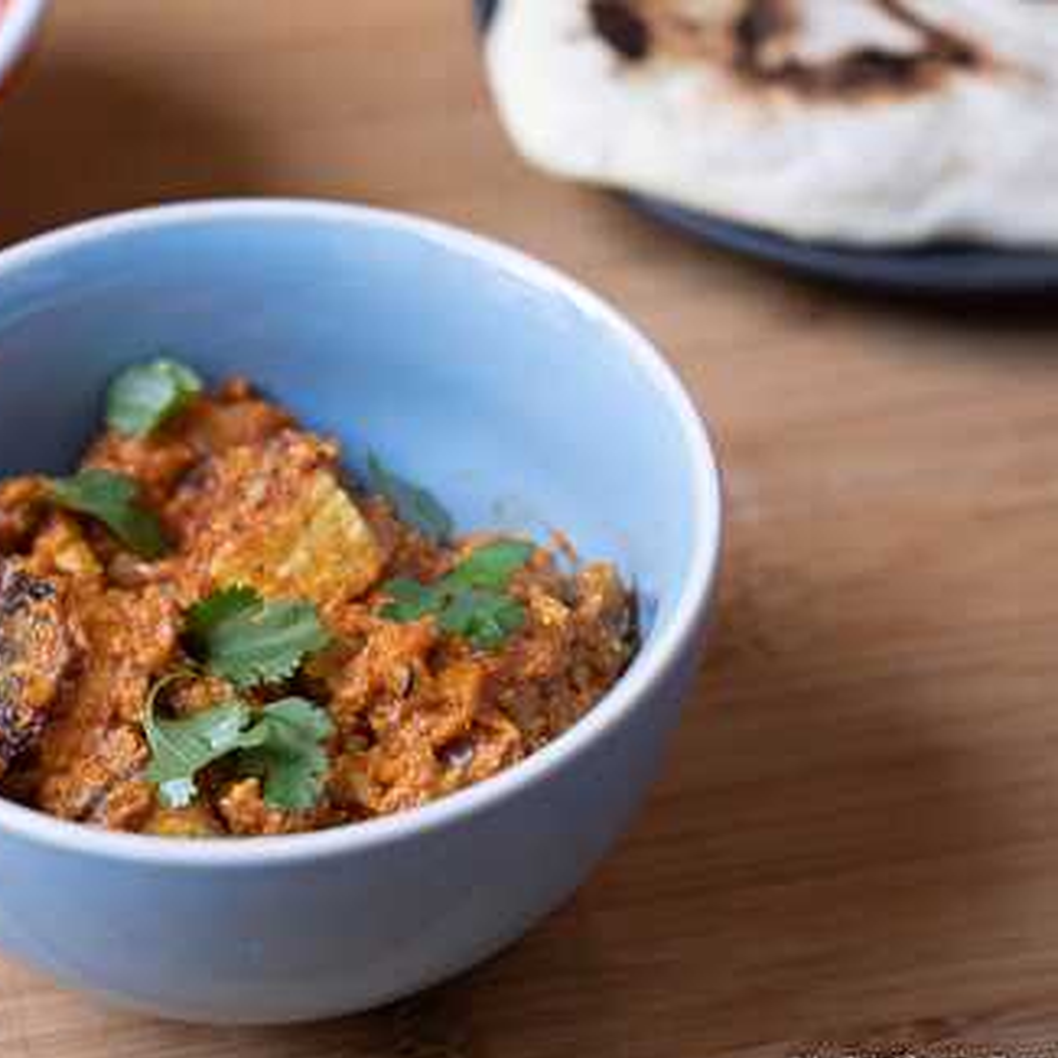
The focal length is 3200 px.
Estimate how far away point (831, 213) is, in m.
0.587
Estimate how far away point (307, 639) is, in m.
0.462
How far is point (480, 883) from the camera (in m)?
0.433
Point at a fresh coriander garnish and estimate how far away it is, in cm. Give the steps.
Pixel: (252, 740)
Endpoints: (148, 743), (327, 756)
Span in the image = sqrt((327 - 148)**2 + (756 - 743)**2) = 179 px
Physical span ~ 2.5 cm
Distance from the camera = focal length * physical span / span in the image = 3200 * 2.5 / 179 = 44.7 cm
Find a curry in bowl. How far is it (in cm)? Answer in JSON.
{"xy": [236, 633], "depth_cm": 46.8}
